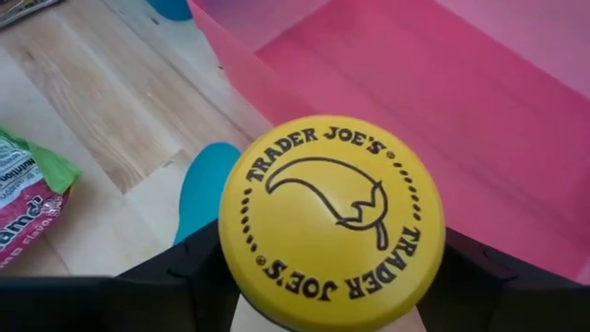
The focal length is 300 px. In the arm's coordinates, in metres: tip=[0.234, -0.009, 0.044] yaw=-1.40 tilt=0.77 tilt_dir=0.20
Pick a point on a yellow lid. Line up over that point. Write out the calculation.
Yellow lid: at (332, 217)
Where the gripper would land: (325, 218)
Gap right in the image ≈ -0.002 m
Gap up in the image ≈ -0.011 m
Image right, in the arm's axes = (cos(yaw), sin(yaw)) = (cos(-1.40), sin(-1.40)) = (0.170, -0.985)
Image up, in the arm's axes = (-sin(yaw), cos(yaw)) = (0.985, 0.170)
Move = gap right × image right + gap up × image up = -0.002 × (0.170, -0.985) + (-0.011) × (0.985, 0.170) = (-0.011, 0.000) m
Goal = tip + move = (0.234, -0.009) + (-0.011, 0.000) = (0.223, -0.009) m
Length of the move = √((-0.011)² + 0.000²) = 0.011 m
Lined up before the move (within 0.02 m)? 0.011 < 0.02, so yes
